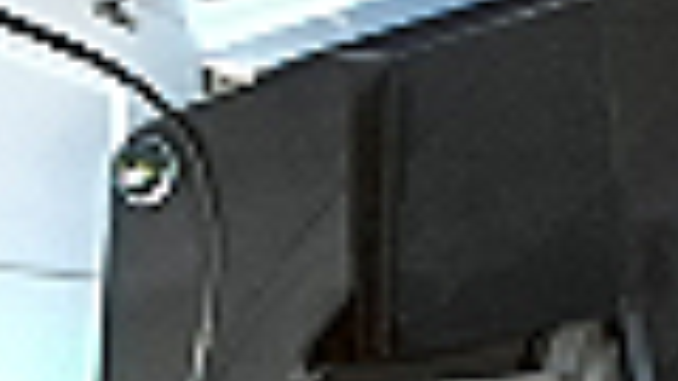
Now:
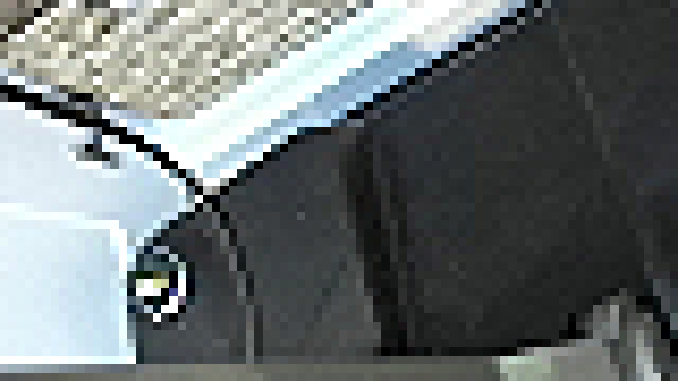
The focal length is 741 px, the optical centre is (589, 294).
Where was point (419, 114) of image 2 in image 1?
[445, 64]
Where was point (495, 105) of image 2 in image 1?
[521, 80]
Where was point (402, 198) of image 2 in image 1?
[406, 149]
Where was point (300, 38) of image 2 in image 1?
out of view
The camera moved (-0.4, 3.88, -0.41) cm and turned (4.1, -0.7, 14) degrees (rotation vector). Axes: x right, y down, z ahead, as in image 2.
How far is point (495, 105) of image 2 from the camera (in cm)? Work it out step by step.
Same point in image 1: (521, 80)
Lens distortion: small
With the camera's turn undone = (521, 80) rotated by (-4.1, 0.7, -14) degrees = (489, 157)
Disparity in y = 157 - 105 = 52 px
Pixels from centre = 157 - 294 = -137 px
Depth = (focal length * move down - pixels from centre * move ahead) / disparity = (741 * 3.88 - (-137) * (-0.41)) / 52 = (2875.08 - 56.17) / 52 = 2818.91 / 52 = 54.2 cm
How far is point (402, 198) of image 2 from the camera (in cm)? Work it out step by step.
Same point in image 1: (406, 149)
Lens distortion: small
With the camera's turn undone = (406, 149) rotated by (-4.1, 0.7, -14) degrees = (394, 250)
Disparity in y = 250 - 198 = 52 px
Pixels from centre = 250 - 294 = -44 px
Depth = (focal length * move down - pixels from centre * move ahead) / disparity = (741 * 3.88 - (-44) * (-0.41)) / 52 = (2875.08 - 18.04) / 52 = 2857.04 / 52 = 54.9 cm
